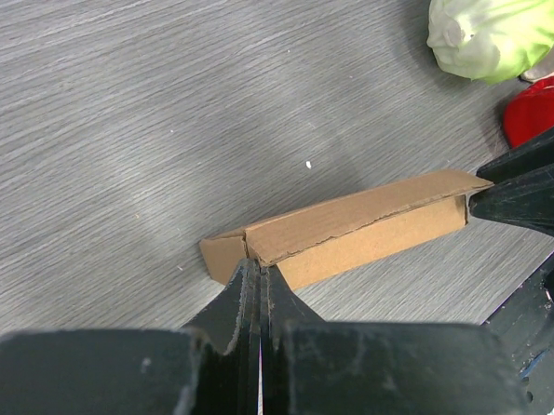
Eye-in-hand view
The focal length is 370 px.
If this image were rotated 180 degrees, which side of the gripper would the green cabbage be on, left or right?
left
Gust hitting the green cabbage on its centre-facing side: would it move left or right in the photo?
right
